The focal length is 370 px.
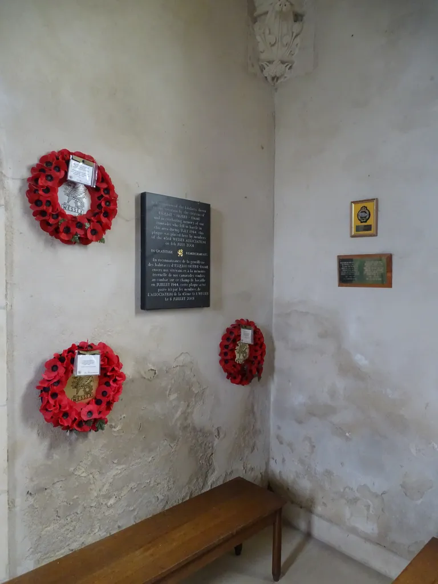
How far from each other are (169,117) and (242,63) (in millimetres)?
724

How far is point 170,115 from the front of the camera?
74.7 inches

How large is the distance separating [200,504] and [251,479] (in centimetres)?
59

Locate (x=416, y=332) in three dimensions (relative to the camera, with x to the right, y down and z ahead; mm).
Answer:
(970, 198, 1838)

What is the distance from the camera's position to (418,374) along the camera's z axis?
1830mm

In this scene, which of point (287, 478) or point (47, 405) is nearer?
point (47, 405)

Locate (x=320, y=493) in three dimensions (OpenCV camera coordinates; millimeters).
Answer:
(602, 1196, 2223)

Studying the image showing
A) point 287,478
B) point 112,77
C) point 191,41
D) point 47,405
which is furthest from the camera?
point 287,478

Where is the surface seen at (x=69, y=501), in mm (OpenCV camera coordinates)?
(-629, 882, 1575)

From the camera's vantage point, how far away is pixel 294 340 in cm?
236

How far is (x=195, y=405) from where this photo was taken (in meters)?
2.05

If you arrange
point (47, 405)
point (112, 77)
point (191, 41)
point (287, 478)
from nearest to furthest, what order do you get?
point (47, 405) < point (112, 77) < point (191, 41) < point (287, 478)

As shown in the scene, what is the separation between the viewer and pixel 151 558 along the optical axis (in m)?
1.49

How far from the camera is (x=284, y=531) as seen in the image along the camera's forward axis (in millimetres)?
2279

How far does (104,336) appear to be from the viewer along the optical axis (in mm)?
1664

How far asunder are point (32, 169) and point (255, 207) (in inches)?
52.4

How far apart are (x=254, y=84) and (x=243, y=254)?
106cm

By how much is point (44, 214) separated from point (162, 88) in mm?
932

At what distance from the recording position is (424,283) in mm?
1805

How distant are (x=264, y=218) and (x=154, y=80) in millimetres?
1011

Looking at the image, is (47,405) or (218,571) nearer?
(47,405)

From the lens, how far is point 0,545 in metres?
1.38

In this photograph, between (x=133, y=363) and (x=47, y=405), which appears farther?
(x=133, y=363)
